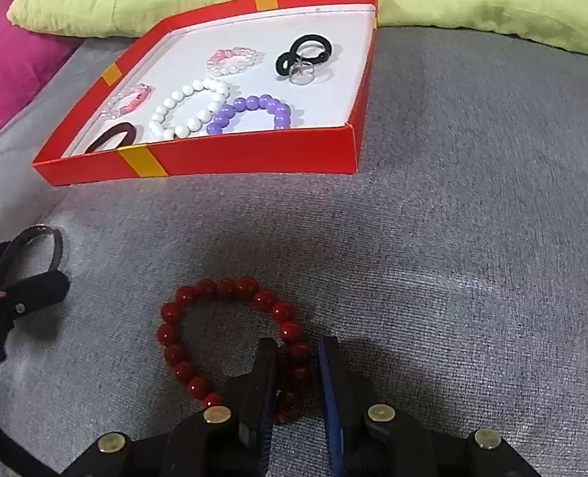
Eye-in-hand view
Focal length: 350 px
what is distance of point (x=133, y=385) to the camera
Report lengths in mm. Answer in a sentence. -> The camera is separated from point (x=133, y=385) by 128 mm.
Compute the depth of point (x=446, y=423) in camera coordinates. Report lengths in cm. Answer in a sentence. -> In camera coordinates, point (x=446, y=423) has a depth of 9.9 cm.
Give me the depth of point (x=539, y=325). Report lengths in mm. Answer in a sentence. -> Point (x=539, y=325) lies at roughly 112 mm from the camera.
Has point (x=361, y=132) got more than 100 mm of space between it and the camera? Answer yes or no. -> yes
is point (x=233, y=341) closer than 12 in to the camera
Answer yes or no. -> yes
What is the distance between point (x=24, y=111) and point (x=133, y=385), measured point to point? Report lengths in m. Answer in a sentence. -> Measured point to point, point (x=24, y=111) and point (x=133, y=385) are 0.478 m apart.
